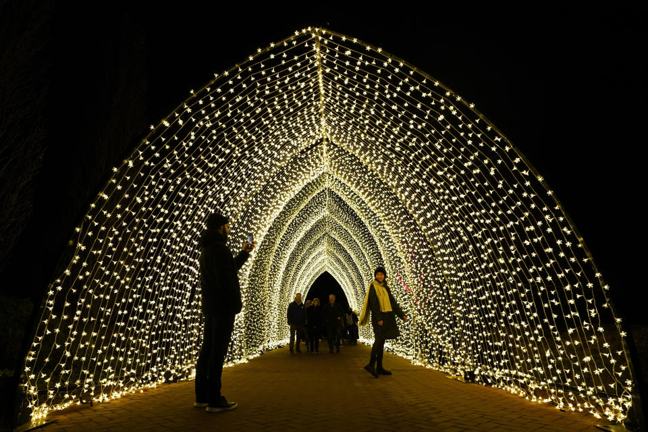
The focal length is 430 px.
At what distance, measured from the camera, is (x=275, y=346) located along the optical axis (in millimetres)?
14398

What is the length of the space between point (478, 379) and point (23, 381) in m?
5.20

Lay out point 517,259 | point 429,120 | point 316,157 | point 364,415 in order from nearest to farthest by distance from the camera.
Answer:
point 364,415, point 517,259, point 429,120, point 316,157

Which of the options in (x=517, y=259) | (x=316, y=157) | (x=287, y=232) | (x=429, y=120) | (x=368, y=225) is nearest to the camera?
(x=517, y=259)

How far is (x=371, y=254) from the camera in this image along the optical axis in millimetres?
14094

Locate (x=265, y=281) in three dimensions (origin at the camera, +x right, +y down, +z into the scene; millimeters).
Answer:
(-1630, 1838, 11969)

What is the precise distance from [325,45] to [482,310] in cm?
412

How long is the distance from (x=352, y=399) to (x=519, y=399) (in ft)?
5.83

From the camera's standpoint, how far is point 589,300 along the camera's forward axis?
3703 millimetres

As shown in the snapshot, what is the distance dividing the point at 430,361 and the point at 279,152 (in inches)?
190

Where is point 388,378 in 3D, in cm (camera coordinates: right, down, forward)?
(95, 239, 630)

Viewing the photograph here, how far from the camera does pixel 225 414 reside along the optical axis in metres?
3.75

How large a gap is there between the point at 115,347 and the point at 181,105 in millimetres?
3134

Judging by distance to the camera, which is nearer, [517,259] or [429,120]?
[517,259]

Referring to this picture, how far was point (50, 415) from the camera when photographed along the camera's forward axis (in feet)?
12.2

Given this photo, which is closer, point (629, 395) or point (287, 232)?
point (629, 395)

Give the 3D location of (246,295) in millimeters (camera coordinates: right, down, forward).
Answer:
(-1701, 1745, 9352)

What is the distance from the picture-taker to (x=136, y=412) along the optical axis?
3.88 meters

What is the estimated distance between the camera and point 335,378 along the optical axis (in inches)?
246

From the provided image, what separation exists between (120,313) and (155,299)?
36.1 inches

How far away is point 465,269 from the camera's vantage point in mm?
6461

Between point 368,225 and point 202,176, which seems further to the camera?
point 368,225

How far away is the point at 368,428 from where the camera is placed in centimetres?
329
